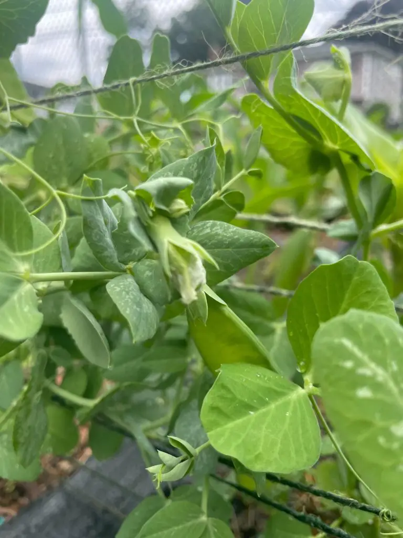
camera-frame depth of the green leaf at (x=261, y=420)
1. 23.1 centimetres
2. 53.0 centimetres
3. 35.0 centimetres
1
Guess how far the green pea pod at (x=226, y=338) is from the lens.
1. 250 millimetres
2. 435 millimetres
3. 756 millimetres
1
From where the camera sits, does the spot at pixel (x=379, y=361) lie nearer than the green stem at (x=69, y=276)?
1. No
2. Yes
2
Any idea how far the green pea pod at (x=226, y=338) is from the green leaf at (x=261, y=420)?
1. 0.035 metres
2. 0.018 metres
1
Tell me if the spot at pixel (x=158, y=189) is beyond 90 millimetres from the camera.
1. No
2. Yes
2
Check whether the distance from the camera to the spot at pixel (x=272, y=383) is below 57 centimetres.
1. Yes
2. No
1
